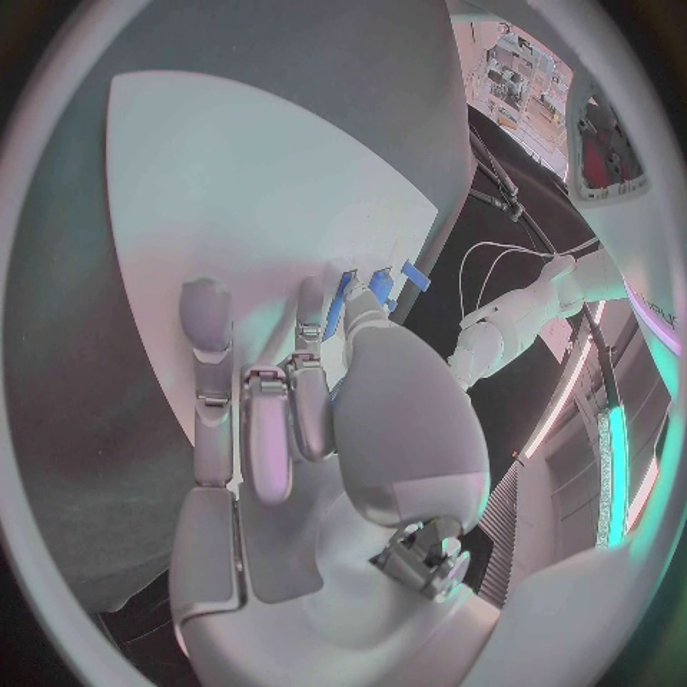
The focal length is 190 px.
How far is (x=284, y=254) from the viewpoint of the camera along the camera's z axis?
92mm

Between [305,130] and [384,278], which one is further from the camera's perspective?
[384,278]

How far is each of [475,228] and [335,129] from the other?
761 millimetres

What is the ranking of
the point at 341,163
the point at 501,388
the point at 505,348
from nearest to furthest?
the point at 341,163 < the point at 505,348 < the point at 501,388

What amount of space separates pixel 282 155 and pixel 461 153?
1.222ft

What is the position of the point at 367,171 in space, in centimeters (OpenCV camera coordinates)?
(2.0, -8.8, 10.4)

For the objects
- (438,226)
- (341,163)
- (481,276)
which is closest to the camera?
(341,163)

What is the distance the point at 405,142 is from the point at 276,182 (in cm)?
12.0

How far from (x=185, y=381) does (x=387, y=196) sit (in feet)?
0.57

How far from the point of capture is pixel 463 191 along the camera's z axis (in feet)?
1.32

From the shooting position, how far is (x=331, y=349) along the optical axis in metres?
0.23

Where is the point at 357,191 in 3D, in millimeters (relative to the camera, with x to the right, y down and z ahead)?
(13, -78, 108)

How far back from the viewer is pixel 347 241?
129 mm

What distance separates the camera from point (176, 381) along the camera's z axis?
0.248ft

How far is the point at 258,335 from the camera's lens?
0.361 ft

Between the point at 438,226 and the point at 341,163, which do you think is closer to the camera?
the point at 341,163

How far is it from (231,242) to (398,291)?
334 millimetres

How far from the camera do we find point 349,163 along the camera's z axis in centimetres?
9.0

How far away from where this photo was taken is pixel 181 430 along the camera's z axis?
97 mm

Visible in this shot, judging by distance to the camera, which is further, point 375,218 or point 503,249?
point 503,249

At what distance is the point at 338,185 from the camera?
0.307 ft

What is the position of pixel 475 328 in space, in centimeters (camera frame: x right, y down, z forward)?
(27.0, -2.2, 31.5)

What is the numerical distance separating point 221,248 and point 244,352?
0.06 metres
